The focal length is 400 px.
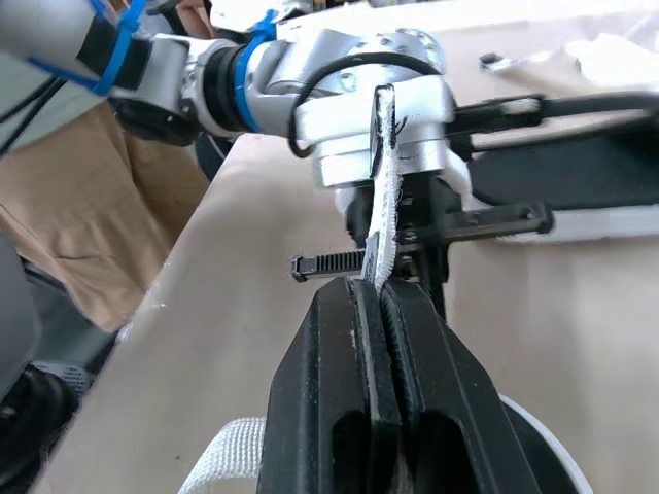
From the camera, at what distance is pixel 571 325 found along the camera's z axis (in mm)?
215

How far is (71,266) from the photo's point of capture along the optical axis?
2.642 ft

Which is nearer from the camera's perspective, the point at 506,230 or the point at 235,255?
the point at 506,230

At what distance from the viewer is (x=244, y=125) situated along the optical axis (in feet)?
0.889

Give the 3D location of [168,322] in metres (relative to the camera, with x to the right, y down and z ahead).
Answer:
(-0.105, 0.047, 0.256)

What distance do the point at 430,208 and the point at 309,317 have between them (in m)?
0.102

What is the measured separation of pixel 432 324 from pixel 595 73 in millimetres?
430

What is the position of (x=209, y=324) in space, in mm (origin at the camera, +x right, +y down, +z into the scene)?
(-76, 47, 250)

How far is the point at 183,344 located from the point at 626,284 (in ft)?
0.858

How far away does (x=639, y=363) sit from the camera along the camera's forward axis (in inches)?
7.71

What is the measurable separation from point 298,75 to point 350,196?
9.8 cm

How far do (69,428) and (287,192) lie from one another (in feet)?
0.700

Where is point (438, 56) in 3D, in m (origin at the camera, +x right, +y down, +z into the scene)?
(0.055, -0.100, 0.207)

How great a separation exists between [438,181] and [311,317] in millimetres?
108

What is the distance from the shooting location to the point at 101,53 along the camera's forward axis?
25.2 centimetres

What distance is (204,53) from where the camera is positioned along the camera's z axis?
27.0 cm

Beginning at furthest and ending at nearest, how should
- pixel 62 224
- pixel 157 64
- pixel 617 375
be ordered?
pixel 62 224 > pixel 157 64 > pixel 617 375

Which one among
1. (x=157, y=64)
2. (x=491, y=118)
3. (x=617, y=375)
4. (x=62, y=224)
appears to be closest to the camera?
(x=491, y=118)

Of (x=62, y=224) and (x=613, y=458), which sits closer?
(x=613, y=458)

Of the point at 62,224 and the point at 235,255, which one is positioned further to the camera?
the point at 62,224

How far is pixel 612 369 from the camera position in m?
0.195

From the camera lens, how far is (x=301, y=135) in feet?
0.498

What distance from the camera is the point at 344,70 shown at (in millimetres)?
195
